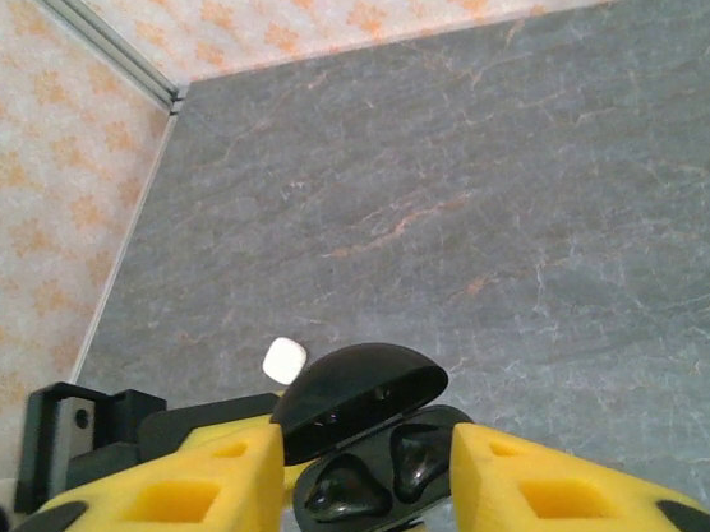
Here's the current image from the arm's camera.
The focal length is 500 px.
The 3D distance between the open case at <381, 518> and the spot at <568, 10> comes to 24 inches.
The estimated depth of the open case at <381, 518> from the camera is 5 inches.
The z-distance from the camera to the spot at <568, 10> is 22 inches.
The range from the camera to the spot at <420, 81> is 24 inches.
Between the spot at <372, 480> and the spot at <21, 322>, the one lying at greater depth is the spot at <21, 322>.
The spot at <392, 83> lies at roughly 25 inches from the camera.
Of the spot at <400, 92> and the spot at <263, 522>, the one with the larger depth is the spot at <400, 92>.
